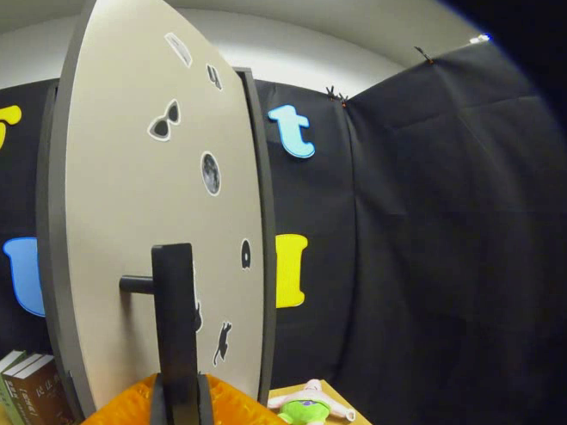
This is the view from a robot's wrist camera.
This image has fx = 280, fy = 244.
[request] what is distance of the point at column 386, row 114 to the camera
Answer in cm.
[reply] 111 centimetres.
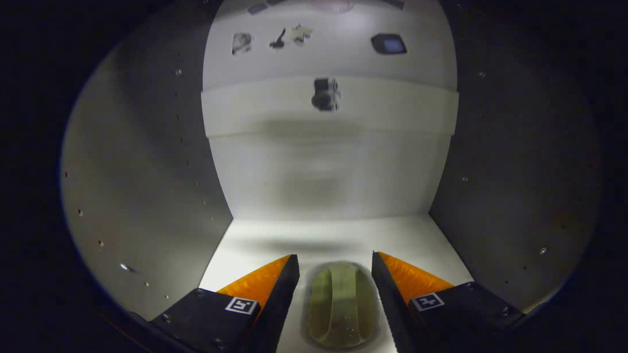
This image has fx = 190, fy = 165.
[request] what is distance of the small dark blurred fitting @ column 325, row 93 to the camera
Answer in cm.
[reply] 20 centimetres.
